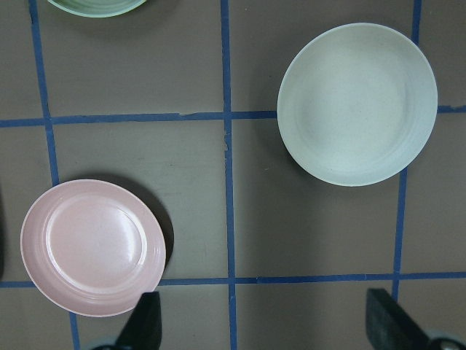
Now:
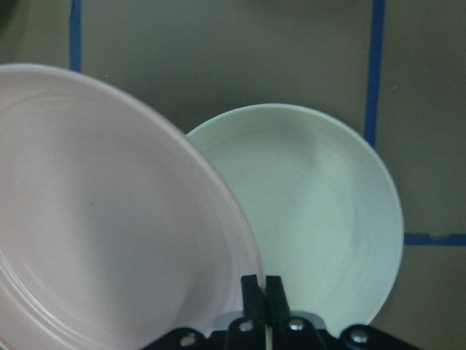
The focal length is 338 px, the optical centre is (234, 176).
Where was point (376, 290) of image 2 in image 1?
[416, 137]
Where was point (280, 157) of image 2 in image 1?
[359, 59]
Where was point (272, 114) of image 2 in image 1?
[358, 30]
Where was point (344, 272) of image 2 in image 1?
[396, 130]
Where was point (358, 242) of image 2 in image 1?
[405, 111]
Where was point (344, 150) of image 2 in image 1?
[400, 52]
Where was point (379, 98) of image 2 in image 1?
[420, 19]
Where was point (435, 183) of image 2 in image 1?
[452, 73]
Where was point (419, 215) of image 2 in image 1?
[441, 94]
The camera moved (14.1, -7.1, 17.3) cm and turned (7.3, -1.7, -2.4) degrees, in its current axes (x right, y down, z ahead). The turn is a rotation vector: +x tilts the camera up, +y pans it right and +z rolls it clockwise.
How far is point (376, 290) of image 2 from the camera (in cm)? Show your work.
Match in image 1: (416, 137)
Lens distortion: small
With the camera's turn undone = (416, 137) rotated by (-7.3, 1.7, 2.4) degrees = (429, 188)
Disparity in y = 188 - 290 = -102 px
Pixels from centre = 188 - 176 = 12 px
Depth = (focal length * move down - pixels from centre * move ahead) / disparity = (338 * (-7.1) - 12 * 17.3) / (-102) = (-2399.8 - 207.6) / (-102) = -2607.4 / (-102) = 25.6 cm
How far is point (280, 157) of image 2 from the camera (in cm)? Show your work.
Match in image 1: (359, 59)
Lens distortion: small
With the camera's turn undone = (359, 59) rotated by (-7.3, 1.7, 2.4) degrees = (370, 110)
Disparity in x = 370 - 280 = 90 px
Pixels from centre = 370 - 234 = 136 px
Depth = (focal length * move right - pixels from centre * move ahead) / disparity = (338 * 14.1 - 136 * 17.3) / 90 = (4765.8 - 2352.8) / 90 = 2413 / 90 = 26.8 cm
